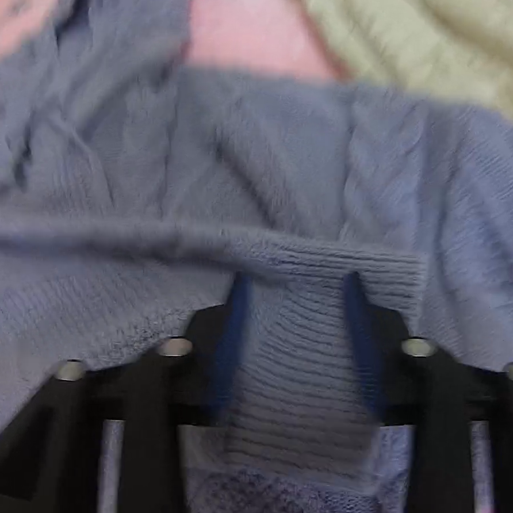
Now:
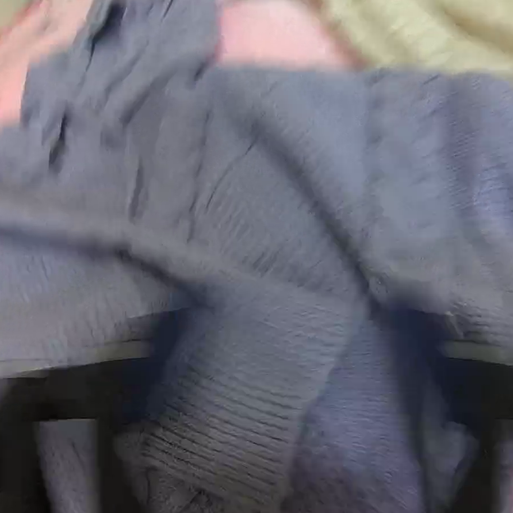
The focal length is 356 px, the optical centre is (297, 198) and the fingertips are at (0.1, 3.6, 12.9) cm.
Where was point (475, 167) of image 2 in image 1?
[452, 214]
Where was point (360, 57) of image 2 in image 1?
[340, 59]
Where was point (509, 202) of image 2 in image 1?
[485, 253]
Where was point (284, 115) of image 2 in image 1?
[252, 141]
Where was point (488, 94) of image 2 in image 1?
[471, 129]
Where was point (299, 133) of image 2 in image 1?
[269, 160]
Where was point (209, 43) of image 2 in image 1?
[179, 36]
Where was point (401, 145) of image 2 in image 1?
[376, 184]
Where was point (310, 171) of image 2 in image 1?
[277, 210]
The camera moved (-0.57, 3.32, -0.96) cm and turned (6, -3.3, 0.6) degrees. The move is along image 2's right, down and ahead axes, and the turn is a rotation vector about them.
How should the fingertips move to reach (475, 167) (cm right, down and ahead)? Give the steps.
Match in image 1: (452, 214)
Lens distortion: noticeable, but triangulation still works here
Corrected for the turn = (452, 214) rotated by (-6, 3.3, -0.6) degrees = (479, 251)
Shift in y = 251 − 167 = 84 px
Pixels from centre = 251 − 198 = 53 px
Depth = (focal length × move down − pixels from centre × move ahead) / shift = (356 × 3.32 − 53 × (-0.96)) / 84 = (1181.92 − (-50.88)) / 84 = 1232.8 / 84 = 14.7 cm
Right of the camera ≈ 8.1 cm
Down from the camera ≈ -1.4 cm
Offset = (right, down, depth) − fingertips = (8.1, -1.4, 14.7) − (0.1, 3.6, 12.9) = (8.0, -5.0, 1.8) cm
Between the fingers? no
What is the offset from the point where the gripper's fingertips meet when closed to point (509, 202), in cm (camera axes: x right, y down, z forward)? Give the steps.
Match in image 1: (485, 253)
Lens distortion: noticeable, but triangulation still works here
Corrected for the turn = (485, 253) rotated by (-6, 3.3, -0.6) degrees = (518, 292)
Shift in y = 292 − 202 = 90 px
Pixels from centre = 292 − 198 = 94 px
Depth = (focal length × move down − pixels from centre × move ahead) / shift = (356 × 3.32 − 94 × (-0.96)) / 90 = (1181.92 − (-90.24)) / 90 = 1272.16 / 90 = 14.1 cm
Right of the camera ≈ 9.6 cm
Down from the camera ≈ 0.2 cm
Offset = (right, down, depth) − fingertips = (9.6, 0.2, 14.1) − (0.1, 3.6, 12.9) = (9.5, -3.4, 1.2) cm
Between the fingers? no
